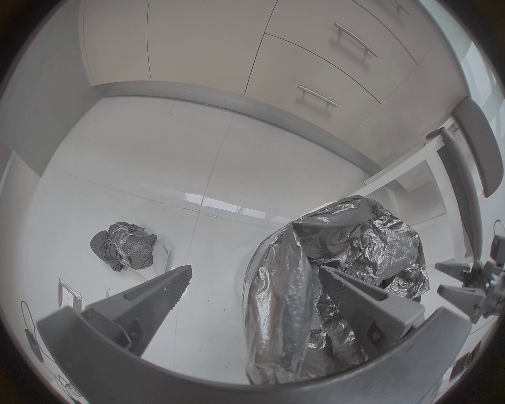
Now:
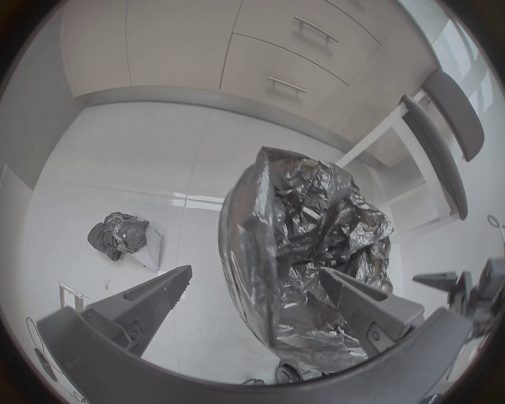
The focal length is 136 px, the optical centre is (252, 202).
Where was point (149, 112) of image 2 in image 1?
[167, 110]
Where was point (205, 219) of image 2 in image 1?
[218, 236]
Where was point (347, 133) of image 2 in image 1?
[373, 154]
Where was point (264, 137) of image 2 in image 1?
[287, 149]
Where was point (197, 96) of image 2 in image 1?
[220, 98]
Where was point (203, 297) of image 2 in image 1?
[208, 318]
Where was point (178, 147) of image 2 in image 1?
[195, 152]
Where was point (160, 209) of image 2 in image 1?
[170, 220]
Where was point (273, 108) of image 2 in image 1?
[300, 119]
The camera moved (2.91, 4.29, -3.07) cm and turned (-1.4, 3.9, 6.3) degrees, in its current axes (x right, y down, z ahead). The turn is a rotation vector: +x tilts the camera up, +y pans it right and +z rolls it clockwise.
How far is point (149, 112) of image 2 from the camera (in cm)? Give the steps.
Same point in image 1: (167, 110)
Lens distortion: too large to triangulate
Depth: about 42.1 cm
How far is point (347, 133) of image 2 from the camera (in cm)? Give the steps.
Same point in image 1: (373, 154)
Lens distortion: too large to triangulate
Depth: about 56.8 cm
